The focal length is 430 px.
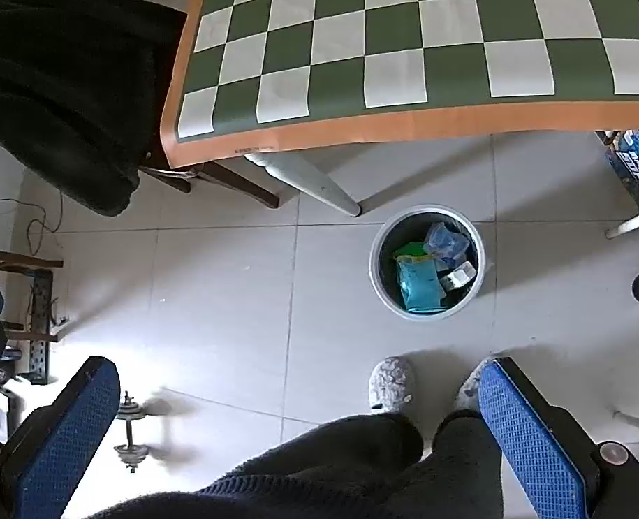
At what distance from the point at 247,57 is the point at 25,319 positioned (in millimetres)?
1969

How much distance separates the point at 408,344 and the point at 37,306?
173.3 centimetres

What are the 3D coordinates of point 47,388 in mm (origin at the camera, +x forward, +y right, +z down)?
(1695, -1303, 640)

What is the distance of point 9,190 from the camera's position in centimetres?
187.9

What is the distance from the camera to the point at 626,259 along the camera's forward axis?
3.000 feet

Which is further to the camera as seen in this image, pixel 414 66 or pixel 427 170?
pixel 427 170

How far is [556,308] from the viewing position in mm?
981

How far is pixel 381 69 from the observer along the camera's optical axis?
477 millimetres

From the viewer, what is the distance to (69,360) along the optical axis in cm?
169.4

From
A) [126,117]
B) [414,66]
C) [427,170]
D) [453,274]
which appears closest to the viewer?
[414,66]

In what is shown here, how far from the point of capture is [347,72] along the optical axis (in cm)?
49.5

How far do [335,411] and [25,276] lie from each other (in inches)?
68.47

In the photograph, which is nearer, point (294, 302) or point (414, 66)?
point (414, 66)

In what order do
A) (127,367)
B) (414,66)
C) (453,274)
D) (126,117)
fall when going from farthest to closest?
1. (127,367)
2. (126,117)
3. (453,274)
4. (414,66)

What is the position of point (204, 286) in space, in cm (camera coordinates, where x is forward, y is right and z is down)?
(142.2, -39.2, 9.5)

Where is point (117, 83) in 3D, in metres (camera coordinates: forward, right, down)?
(0.969, -0.531, -0.462)

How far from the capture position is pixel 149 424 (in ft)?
4.706

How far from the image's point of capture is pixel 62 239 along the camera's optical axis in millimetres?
1826

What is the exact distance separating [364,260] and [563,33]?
877mm

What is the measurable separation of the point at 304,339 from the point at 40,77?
1021 millimetres

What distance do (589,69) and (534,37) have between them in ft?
0.248

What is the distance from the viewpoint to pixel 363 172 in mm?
1248

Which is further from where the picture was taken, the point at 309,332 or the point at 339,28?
the point at 309,332
